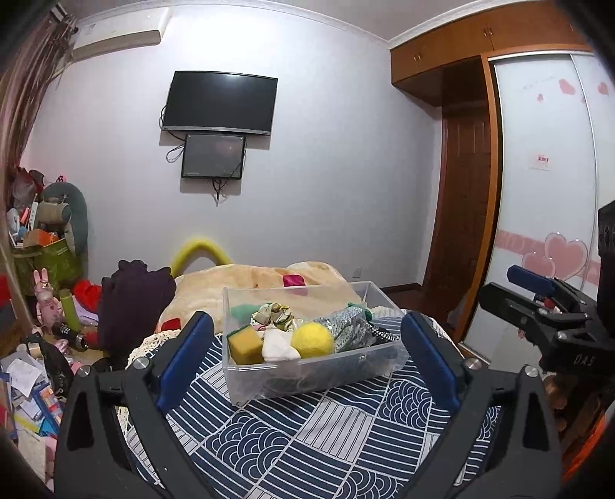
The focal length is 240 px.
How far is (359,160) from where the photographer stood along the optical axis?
5.838 feet

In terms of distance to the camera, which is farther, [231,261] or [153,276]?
[231,261]

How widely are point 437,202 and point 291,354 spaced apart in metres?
2.411

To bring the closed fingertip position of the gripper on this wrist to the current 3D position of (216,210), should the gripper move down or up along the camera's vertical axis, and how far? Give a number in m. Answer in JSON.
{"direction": "up", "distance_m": 0.286}

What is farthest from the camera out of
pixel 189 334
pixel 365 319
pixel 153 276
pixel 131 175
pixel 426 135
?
pixel 426 135

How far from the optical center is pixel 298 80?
4.674 feet

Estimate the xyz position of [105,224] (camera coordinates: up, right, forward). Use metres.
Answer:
(0.163, -1.379, 1.170)

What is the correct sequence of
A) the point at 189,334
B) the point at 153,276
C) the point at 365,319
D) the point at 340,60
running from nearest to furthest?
the point at 189,334 → the point at 365,319 → the point at 153,276 → the point at 340,60

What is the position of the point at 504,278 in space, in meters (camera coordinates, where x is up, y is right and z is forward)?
(-0.175, 1.132, 1.007)

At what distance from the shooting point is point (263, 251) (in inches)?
66.28

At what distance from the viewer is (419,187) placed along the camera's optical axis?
2094 millimetres

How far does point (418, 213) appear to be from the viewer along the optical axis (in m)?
2.178

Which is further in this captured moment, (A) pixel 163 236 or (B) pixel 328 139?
(B) pixel 328 139

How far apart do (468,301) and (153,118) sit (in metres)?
2.333

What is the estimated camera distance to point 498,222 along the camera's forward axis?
1.050m

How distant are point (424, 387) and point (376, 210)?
5.981ft

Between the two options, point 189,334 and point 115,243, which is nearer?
point 189,334

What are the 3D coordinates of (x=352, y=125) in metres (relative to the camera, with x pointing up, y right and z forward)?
(0.973, 0.355, 1.677)

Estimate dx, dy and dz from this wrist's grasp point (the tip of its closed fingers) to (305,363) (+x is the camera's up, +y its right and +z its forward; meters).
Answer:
(-0.087, -0.002, 0.099)

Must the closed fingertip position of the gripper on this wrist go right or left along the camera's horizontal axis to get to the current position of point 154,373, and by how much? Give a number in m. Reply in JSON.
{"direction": "left", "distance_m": 0.055}

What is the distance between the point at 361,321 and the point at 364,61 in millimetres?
2191

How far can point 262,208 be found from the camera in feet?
5.243

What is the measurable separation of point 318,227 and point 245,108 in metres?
1.019

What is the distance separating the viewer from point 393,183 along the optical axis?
196.2 centimetres

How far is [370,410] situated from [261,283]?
64.6 centimetres

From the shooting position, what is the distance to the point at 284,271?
0.927m

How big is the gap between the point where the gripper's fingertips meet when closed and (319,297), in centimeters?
27.2
